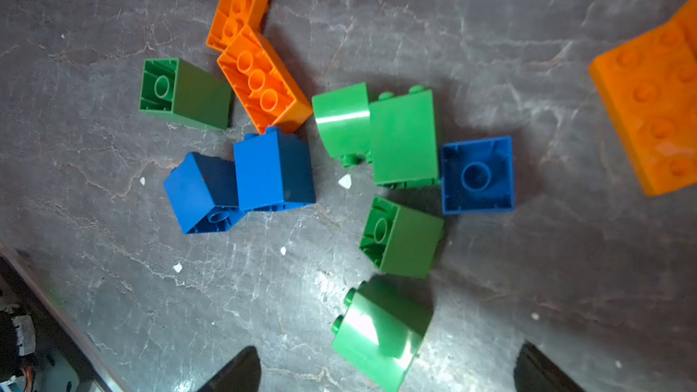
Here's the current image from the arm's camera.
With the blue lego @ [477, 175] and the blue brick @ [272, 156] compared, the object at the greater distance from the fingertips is the blue brick.
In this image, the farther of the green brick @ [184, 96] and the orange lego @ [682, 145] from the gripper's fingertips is the green brick.
